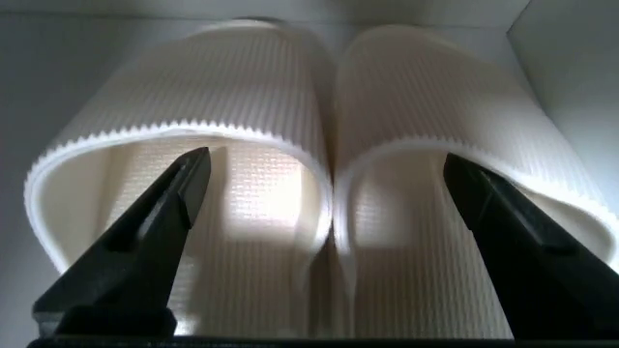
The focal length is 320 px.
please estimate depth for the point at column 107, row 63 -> 16.2cm
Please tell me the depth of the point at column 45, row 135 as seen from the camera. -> 14.5cm
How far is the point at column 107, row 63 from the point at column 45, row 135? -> 4.6cm
